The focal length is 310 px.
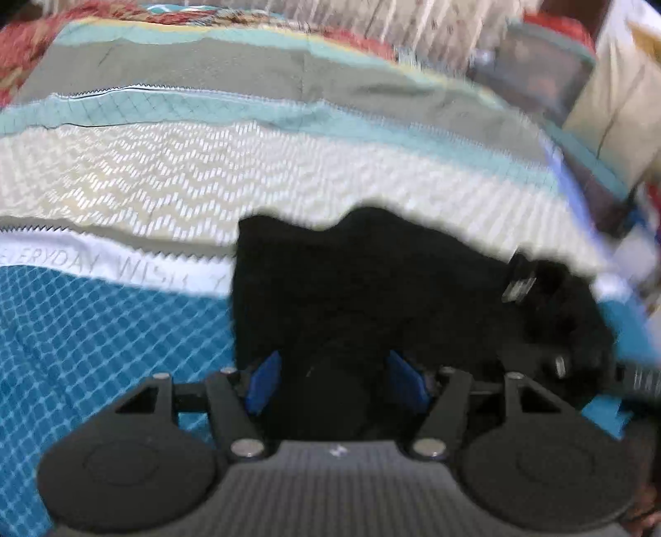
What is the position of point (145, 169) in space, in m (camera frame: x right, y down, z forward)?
(-0.217, -0.127, 0.284)

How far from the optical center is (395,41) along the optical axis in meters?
1.035

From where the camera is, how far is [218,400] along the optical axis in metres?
0.077

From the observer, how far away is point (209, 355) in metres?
0.184

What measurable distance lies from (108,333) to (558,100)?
4.069 ft

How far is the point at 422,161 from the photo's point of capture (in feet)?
1.651

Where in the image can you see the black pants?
(372,289)

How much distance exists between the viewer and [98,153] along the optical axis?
0.281 m

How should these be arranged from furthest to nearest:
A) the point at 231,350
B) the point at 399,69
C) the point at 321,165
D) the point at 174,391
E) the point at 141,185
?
the point at 399,69
the point at 321,165
the point at 141,185
the point at 231,350
the point at 174,391

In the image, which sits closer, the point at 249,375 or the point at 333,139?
the point at 249,375

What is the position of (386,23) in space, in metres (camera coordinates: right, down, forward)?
(0.208, -1.094, 0.949)

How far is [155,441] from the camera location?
55mm

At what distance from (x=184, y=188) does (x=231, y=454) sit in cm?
29.5

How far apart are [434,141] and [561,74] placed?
0.728m

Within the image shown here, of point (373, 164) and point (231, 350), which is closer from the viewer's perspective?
point (231, 350)

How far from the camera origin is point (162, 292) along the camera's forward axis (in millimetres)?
199

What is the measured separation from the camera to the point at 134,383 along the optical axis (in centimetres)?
15.2
